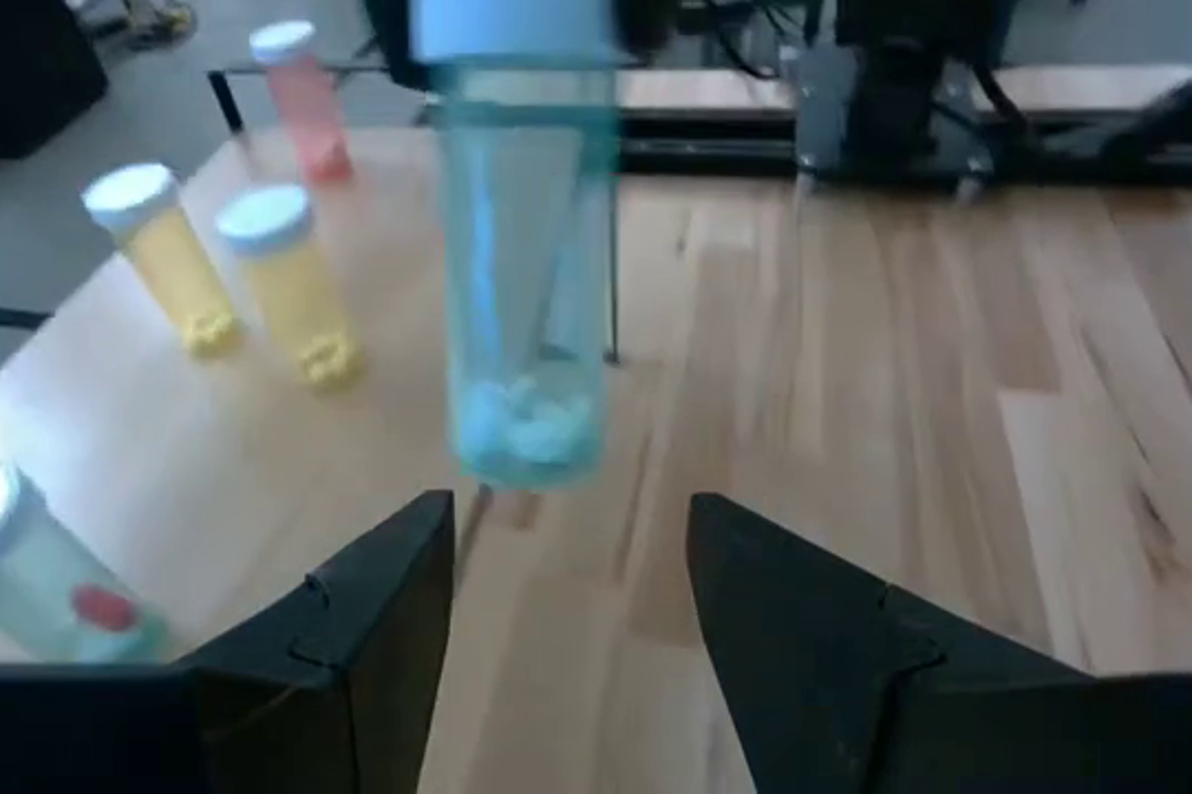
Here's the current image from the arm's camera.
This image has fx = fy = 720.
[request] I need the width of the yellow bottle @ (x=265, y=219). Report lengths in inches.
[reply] 0.9
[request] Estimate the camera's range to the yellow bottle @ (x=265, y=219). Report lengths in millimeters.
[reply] 195
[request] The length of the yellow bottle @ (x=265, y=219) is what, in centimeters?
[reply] 6.7
